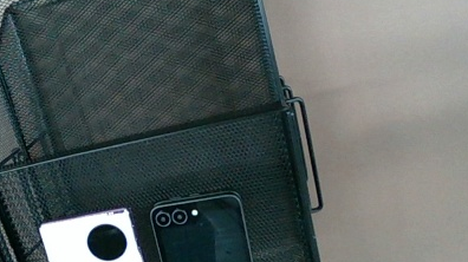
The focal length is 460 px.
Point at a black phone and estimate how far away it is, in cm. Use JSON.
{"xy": [201, 233], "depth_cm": 35.2}
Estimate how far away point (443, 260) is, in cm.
48.9
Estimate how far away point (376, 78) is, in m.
0.448
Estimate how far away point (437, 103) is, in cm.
44.8
